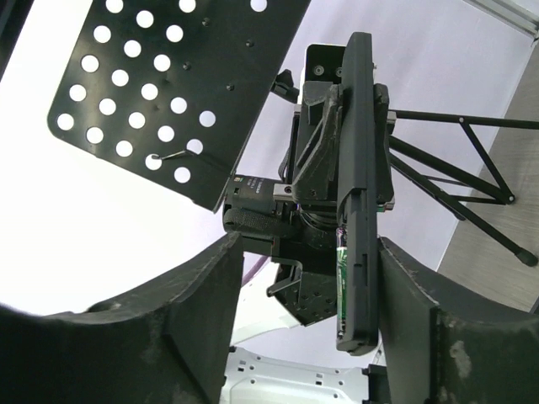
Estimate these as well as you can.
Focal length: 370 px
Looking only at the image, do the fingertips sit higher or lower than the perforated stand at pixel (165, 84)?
In the image, the fingertips appear lower than the perforated stand at pixel (165, 84).
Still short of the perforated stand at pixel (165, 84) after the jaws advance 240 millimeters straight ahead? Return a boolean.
True
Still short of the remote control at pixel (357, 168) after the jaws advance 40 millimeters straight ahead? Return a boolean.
False
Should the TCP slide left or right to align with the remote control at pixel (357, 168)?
Right, no doubt.
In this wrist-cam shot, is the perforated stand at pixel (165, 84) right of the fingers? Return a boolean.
False
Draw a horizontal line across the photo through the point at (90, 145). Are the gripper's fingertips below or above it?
In the photo, the gripper's fingertips are below the point at (90, 145).
